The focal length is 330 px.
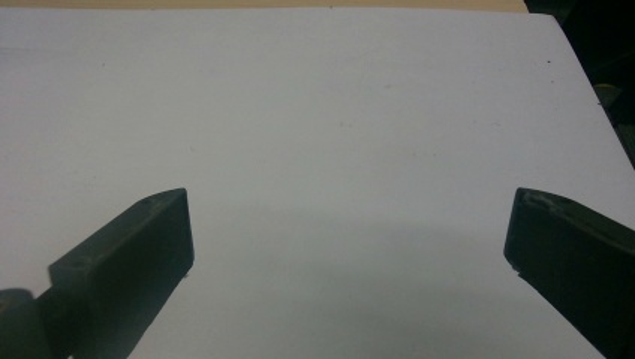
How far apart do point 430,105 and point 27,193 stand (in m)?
0.269

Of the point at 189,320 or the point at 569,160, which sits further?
the point at 569,160

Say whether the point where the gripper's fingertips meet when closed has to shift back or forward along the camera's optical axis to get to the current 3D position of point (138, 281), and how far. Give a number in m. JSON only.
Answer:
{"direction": "back", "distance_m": 0.044}

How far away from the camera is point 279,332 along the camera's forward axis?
0.470 feet

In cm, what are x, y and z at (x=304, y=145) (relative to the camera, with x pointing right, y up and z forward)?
(-0.8, 2.1, 21.2)

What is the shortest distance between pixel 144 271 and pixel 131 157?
17.4 cm

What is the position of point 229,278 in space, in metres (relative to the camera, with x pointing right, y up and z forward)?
(-0.043, -0.049, 0.160)

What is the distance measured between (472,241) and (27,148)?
0.977 feet

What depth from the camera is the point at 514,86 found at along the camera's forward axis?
0.233 m

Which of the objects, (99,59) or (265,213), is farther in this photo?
(99,59)

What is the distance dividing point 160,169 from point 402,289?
0.161m

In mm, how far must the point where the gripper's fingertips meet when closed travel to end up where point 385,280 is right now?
64

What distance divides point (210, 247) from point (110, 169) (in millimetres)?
98

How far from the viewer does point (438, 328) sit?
0.140 meters

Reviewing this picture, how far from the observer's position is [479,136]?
0.677 ft

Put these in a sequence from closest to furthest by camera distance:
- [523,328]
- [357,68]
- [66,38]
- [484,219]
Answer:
1. [523,328]
2. [484,219]
3. [357,68]
4. [66,38]

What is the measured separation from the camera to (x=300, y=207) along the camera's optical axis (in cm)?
18.3

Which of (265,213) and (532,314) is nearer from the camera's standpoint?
(532,314)

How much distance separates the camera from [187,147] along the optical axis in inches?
8.61

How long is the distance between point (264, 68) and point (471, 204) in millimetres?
189

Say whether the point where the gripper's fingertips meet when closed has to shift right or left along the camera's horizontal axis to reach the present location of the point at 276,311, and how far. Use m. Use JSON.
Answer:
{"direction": "left", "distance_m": 0.027}

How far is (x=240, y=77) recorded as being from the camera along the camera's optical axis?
0.864 feet

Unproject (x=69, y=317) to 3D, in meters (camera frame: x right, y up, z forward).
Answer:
(-0.042, -0.024, 0.055)

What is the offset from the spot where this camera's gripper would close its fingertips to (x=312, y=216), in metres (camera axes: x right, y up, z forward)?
(-0.011, -0.014, 0.067)

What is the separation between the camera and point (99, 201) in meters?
0.196

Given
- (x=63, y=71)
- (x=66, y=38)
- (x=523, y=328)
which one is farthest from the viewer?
(x=66, y=38)

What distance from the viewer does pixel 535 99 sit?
0.733ft
